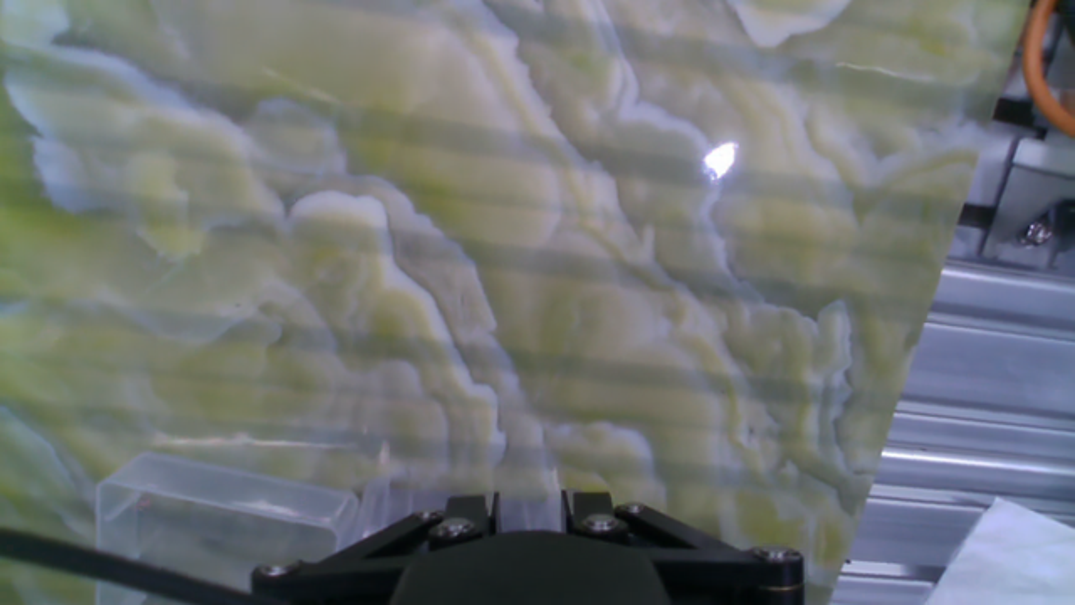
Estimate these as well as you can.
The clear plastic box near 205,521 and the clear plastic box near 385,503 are 6.8 centimeters apart.
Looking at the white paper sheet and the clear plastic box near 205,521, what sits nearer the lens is the clear plastic box.
